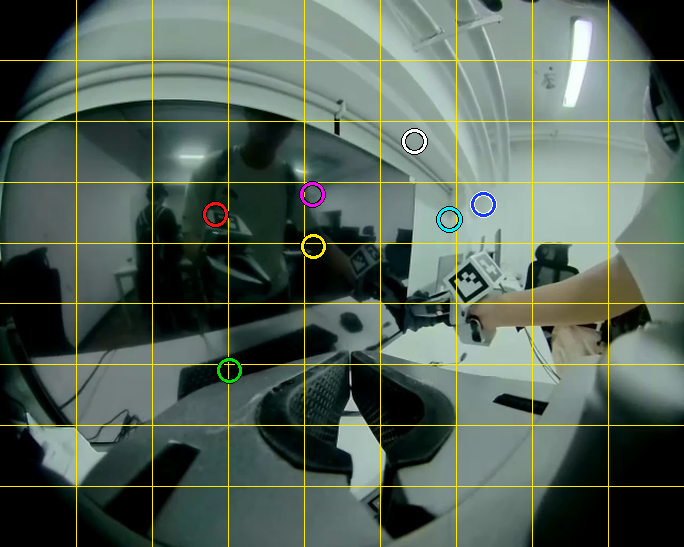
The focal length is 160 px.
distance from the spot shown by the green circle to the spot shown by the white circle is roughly 141 centimetres
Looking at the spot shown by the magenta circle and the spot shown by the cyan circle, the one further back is the spot shown by the cyan circle.
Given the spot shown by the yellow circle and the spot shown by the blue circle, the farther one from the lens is the spot shown by the blue circle.
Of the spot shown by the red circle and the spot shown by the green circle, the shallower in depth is the spot shown by the red circle.
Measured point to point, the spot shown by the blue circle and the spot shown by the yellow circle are 317 centimetres apart.
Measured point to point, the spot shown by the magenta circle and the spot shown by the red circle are 10 centimetres apart.
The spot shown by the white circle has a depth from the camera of 90 centimetres.
